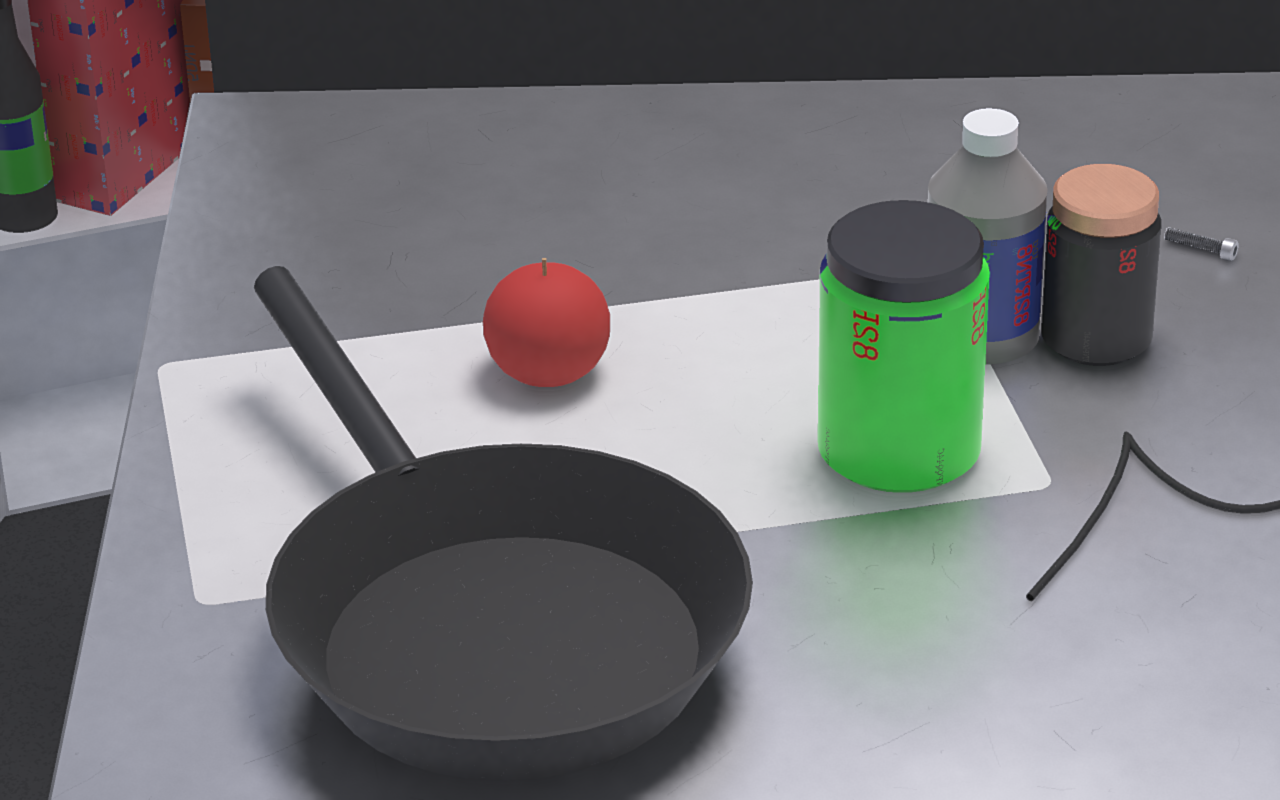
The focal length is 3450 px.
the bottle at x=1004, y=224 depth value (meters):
1.88
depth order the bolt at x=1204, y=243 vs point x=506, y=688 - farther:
bolt at x=1204, y=243
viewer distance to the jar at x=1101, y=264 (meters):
1.88
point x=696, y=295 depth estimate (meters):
1.99
